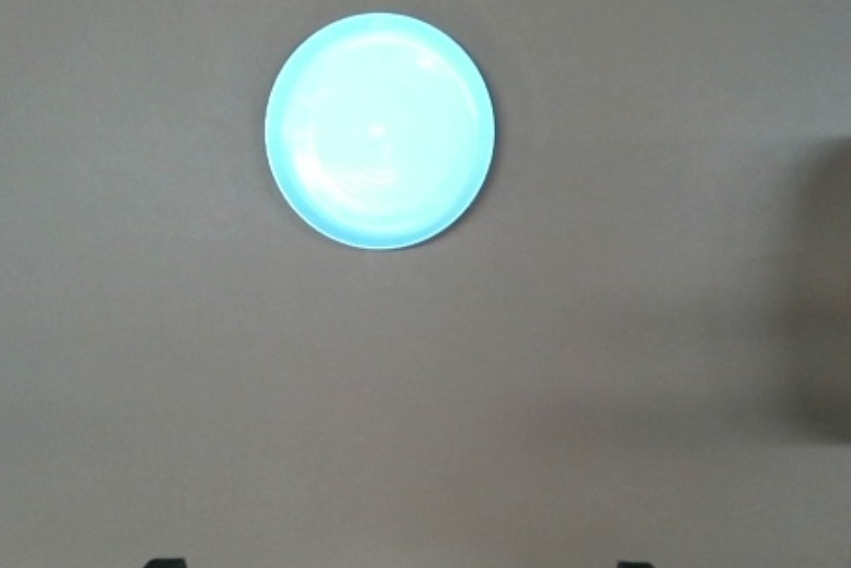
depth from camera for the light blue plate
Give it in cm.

About 58.9 centimeters.

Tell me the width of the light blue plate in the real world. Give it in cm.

About 18.5 centimeters.

